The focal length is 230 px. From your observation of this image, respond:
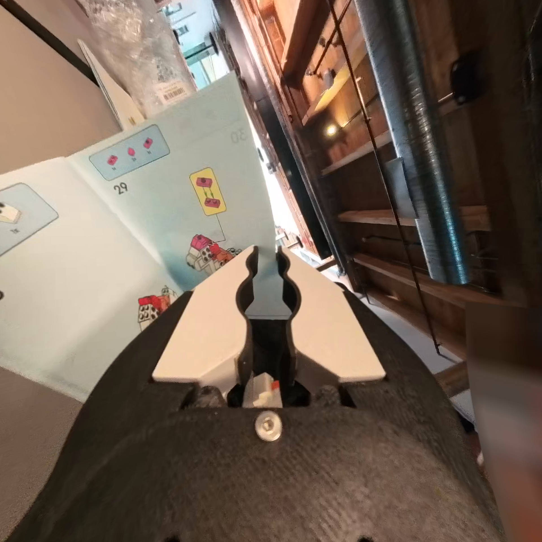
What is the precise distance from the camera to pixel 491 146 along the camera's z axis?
1.823m

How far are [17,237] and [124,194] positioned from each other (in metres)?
0.070

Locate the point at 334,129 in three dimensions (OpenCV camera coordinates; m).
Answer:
(1.347, -2.996, 4.812)

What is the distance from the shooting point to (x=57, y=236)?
0.377 feet

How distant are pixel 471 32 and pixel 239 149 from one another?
104.18 inches

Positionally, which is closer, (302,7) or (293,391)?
(293,391)

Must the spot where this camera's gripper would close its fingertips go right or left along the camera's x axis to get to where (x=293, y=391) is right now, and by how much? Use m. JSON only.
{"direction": "right", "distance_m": 0.039}

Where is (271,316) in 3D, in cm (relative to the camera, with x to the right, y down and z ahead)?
(0.1, 3.1, 15.7)

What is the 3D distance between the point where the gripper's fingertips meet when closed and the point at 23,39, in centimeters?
23.8

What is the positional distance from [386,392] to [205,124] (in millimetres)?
145

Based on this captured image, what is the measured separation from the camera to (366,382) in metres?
0.063

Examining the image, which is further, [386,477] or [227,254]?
[227,254]

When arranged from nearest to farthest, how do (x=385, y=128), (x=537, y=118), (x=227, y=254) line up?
1. (x=227, y=254)
2. (x=537, y=118)
3. (x=385, y=128)

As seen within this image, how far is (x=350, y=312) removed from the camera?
0.085 m

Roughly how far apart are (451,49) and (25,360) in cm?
364.0

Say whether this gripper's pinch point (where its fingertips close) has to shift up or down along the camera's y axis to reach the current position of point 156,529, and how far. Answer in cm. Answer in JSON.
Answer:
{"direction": "down", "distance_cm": 5.8}

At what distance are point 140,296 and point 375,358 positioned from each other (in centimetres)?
14.2

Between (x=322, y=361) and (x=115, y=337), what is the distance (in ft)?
0.362

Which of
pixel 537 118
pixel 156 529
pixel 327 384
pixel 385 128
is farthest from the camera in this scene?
pixel 385 128

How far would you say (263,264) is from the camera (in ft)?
0.486

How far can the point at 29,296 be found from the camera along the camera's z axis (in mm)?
89

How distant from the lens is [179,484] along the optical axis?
0.138ft

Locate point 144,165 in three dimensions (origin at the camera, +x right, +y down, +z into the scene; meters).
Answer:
(-0.079, -0.066, 0.142)

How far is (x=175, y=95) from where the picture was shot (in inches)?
14.67

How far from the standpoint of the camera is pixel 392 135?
7.680 feet

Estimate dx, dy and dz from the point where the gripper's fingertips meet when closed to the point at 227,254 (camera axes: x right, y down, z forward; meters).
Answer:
(-0.030, 0.004, 0.001)

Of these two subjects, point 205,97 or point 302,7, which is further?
point 302,7
